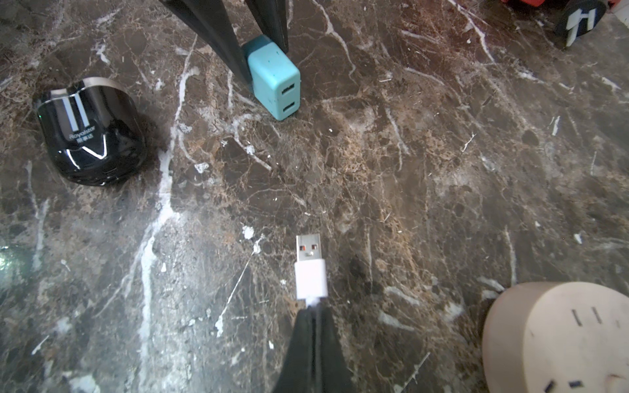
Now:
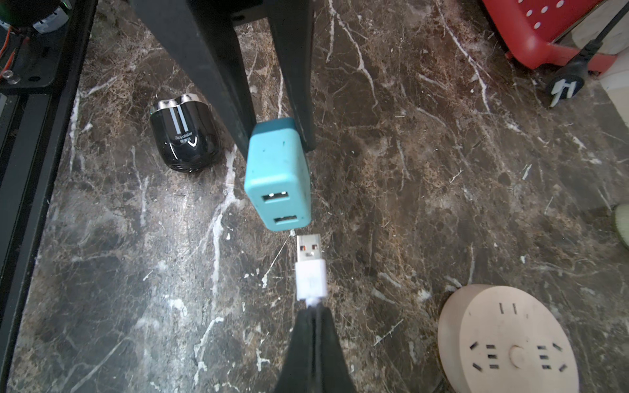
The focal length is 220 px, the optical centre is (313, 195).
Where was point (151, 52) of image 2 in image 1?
[61, 43]
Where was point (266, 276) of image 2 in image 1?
[221, 318]
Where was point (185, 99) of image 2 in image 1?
[86, 85]
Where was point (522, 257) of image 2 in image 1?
[576, 236]
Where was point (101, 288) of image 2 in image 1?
out of view
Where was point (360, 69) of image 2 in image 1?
[328, 33]
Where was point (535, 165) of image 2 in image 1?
[564, 117]
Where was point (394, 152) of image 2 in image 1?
[385, 124]
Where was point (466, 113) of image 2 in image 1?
[466, 66]
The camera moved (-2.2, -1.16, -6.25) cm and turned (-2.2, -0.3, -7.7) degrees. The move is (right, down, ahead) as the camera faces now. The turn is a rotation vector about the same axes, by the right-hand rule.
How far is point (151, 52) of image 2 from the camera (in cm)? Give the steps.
Same point in image 1: (61, 43)
Lens distortion: small, but non-square pixels can throw off triangulation
Depth ≈ 26.8 cm
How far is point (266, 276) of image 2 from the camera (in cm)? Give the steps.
Same point in image 1: (221, 318)
Lens distortion: small, but non-square pixels can throw off triangulation
Depth ≈ 20.4 cm
